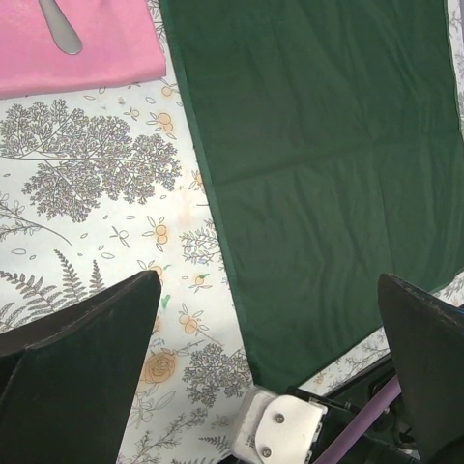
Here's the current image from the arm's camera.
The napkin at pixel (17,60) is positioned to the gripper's left.
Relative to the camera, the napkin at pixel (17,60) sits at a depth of 0.259 m.
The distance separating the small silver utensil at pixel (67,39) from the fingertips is 0.255 m.
